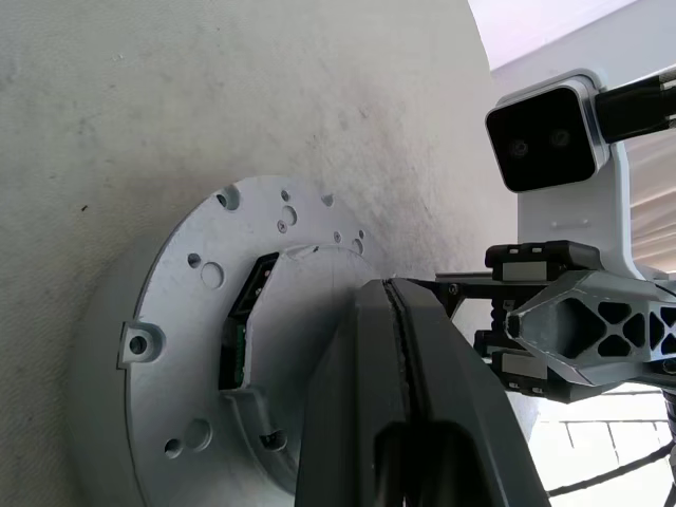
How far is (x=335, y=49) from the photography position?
224 mm

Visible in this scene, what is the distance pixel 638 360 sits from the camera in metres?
0.12

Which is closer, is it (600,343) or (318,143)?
(600,343)

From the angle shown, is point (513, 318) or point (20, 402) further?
point (513, 318)

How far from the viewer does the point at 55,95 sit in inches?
3.90

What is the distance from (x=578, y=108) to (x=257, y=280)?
14.4 cm

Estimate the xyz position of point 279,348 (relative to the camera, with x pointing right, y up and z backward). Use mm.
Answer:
(-13, -20, -89)

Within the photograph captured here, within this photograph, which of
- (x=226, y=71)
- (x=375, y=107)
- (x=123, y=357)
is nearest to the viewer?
(x=123, y=357)

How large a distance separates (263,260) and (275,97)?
3.91 inches

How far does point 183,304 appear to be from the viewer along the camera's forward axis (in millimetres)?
82

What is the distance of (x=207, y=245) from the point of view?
3.53 inches

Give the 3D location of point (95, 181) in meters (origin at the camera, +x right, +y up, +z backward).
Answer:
(-0.061, 0.019, -0.103)

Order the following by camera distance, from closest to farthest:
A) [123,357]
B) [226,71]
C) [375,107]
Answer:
[123,357] < [226,71] < [375,107]

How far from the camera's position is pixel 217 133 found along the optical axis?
140mm

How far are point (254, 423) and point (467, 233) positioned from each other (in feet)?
0.94

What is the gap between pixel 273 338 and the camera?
0.09 metres

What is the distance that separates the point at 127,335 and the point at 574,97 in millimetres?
172

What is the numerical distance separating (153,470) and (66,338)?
38 mm

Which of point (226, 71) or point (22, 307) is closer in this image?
point (22, 307)

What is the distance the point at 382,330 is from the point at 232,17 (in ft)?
0.47

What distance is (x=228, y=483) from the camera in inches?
3.23

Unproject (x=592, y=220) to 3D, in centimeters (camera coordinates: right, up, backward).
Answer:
(10.7, 1.5, -17.5)

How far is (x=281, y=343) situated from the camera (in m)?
0.09
